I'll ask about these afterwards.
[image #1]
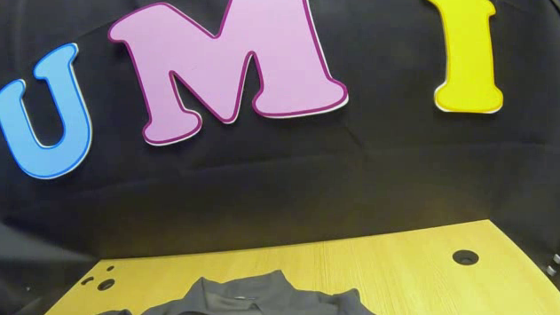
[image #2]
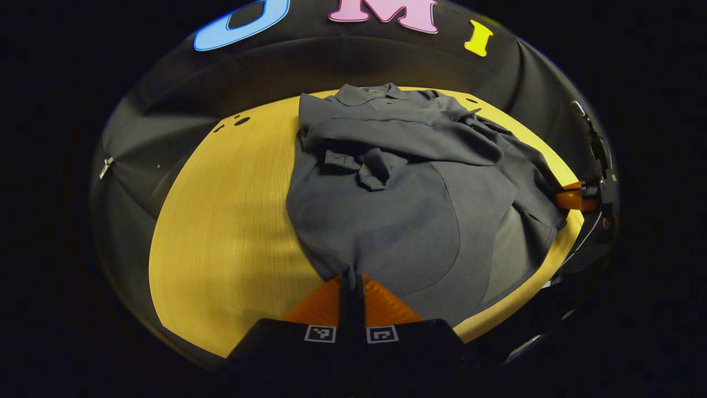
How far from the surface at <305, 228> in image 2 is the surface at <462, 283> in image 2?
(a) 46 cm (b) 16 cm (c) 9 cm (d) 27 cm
b
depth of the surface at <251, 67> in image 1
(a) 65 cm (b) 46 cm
b
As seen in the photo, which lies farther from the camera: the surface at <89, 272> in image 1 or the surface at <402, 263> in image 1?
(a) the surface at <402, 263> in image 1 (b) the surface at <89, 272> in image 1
b
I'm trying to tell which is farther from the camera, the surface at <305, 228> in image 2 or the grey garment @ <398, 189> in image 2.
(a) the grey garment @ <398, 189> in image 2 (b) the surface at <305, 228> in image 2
a
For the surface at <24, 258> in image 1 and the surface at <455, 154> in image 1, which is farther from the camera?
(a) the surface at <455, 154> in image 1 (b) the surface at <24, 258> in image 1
b
